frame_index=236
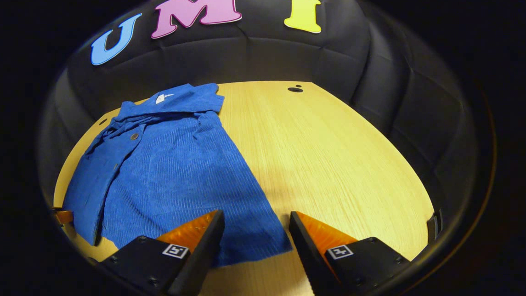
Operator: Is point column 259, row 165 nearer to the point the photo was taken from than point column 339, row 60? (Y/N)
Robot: Y
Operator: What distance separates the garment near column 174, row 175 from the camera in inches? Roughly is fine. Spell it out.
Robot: seven inches
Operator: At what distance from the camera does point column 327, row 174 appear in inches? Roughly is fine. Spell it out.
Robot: eight inches
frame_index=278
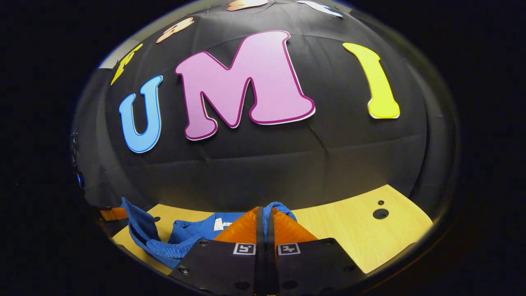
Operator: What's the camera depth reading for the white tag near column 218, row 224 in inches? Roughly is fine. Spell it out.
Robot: fourteen inches
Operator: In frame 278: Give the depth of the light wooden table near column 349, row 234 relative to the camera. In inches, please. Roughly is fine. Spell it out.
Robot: eight inches
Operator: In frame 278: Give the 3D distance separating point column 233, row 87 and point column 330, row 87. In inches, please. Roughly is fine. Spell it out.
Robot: nine inches
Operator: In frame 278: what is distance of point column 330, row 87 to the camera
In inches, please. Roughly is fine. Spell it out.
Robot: ten inches
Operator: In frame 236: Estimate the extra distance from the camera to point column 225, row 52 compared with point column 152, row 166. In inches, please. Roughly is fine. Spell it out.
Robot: ten inches
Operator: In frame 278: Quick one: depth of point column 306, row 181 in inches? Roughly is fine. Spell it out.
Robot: thirteen inches
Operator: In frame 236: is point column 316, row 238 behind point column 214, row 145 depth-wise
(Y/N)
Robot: N
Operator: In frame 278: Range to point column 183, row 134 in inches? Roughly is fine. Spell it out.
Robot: thirteen inches
